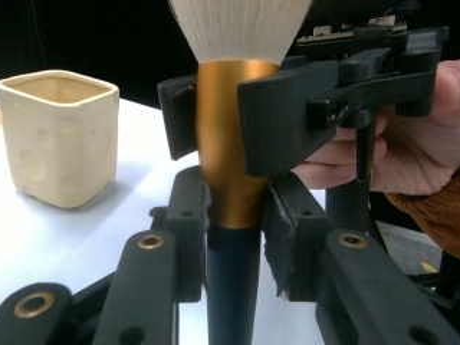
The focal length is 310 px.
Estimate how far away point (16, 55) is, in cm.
110.7
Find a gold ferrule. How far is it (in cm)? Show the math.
Pixel: (236, 189)
Edge pixels: (232, 228), (238, 61)
Apparent size = √((238 − 232)² + (228 − 61)²) = 167 px
True size ≈ 4.6 cm
Depth = focal length × true size ÷ apparent size = 310 × 4.6 ÷ 167 = 8.5 cm
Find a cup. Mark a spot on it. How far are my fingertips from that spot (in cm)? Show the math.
Where the fingertips would meet: at (231, 193), depth ≈ 11.4 cm
Cup: at (75, 140), depth ≈ 26.1 cm
Forward = object depth − fingertip depth = 26.1 − 11.4 = 14.7 cm
Right of the fingertips ≈ -11.8 cm
Down from the fingertips ≈ -3.5 cm
Straight-line distance = √(forward² + right² + down²) = √(14.7² + (-11.8)² + (-3.5)²) = 19.2 cm
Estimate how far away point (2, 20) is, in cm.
104.6
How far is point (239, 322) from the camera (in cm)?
9.9
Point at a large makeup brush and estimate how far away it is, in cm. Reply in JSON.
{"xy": [239, 32], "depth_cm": 8.1}
